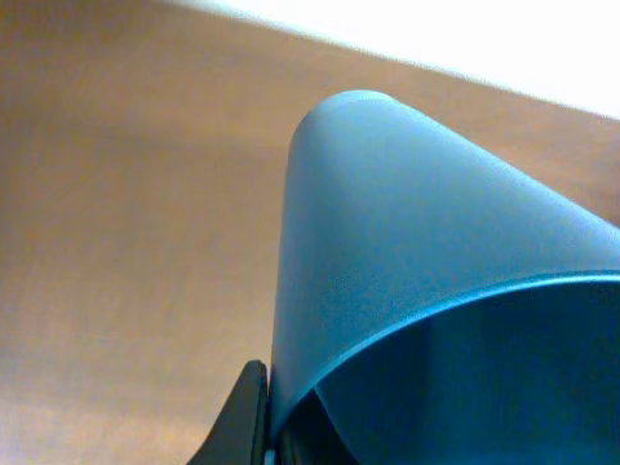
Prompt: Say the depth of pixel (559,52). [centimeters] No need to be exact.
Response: 46 cm

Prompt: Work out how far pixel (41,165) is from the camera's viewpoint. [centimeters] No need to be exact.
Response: 36 cm

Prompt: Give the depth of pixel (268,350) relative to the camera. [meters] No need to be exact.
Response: 0.40 m

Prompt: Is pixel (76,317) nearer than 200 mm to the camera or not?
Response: No

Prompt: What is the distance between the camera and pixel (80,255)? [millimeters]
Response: 363 mm

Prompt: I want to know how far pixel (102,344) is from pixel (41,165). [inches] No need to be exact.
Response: 7 in

